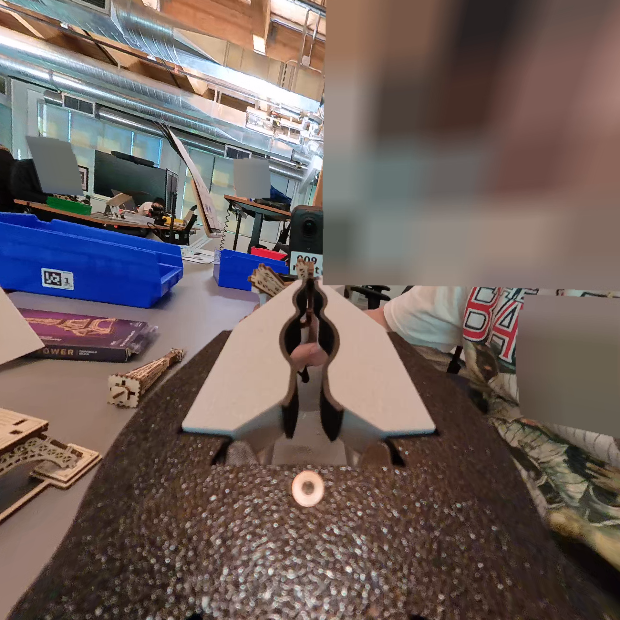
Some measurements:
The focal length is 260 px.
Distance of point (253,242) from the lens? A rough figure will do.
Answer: 10ft
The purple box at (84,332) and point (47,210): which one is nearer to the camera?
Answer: the purple box at (84,332)
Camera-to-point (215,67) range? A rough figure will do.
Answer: 10ft
